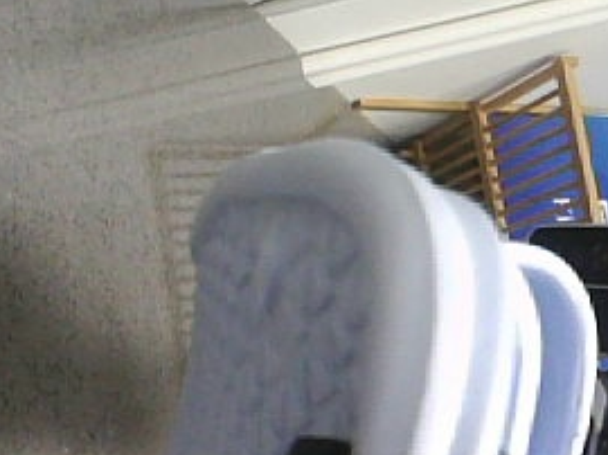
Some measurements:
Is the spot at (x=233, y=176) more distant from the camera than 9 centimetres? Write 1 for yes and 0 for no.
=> 1
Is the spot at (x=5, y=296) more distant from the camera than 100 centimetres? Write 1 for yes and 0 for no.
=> 0
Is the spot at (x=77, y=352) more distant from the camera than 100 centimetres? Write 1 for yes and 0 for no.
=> 0
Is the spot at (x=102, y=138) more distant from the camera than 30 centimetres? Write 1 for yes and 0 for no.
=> 1
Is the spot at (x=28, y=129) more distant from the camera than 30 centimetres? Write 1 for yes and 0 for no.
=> 1
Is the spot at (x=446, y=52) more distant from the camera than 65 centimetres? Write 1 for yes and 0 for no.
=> 1
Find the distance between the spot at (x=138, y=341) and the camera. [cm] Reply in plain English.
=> I'd say 64.2 centimetres.
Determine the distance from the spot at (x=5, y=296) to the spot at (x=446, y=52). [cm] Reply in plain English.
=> Looks like 78.9 centimetres.
